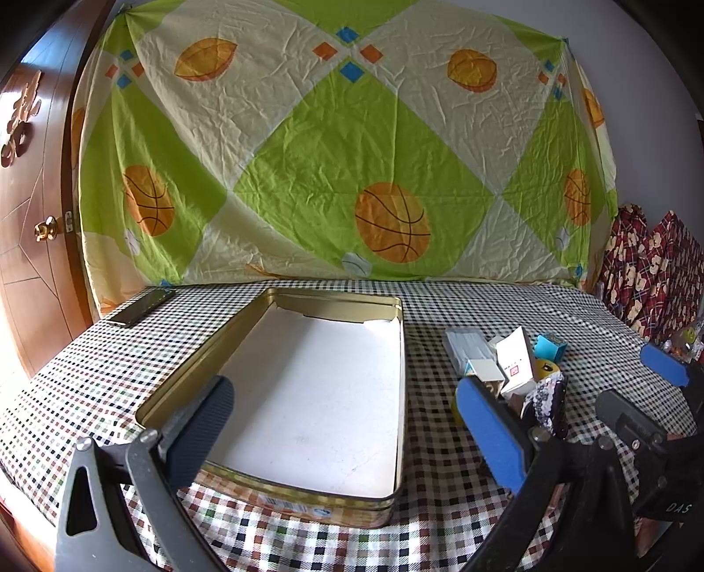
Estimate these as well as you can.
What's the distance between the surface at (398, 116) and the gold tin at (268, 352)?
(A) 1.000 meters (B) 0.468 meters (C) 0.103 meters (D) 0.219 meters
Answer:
(B)
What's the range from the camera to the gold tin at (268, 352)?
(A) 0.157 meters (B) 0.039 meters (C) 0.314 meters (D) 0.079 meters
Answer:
(C)
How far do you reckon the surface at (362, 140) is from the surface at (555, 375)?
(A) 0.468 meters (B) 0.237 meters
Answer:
(A)
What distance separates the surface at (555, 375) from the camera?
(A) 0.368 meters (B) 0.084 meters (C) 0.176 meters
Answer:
(C)
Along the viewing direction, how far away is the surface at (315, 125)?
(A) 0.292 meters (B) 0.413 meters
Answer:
(B)
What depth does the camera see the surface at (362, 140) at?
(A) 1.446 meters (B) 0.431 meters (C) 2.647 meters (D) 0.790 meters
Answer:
(B)
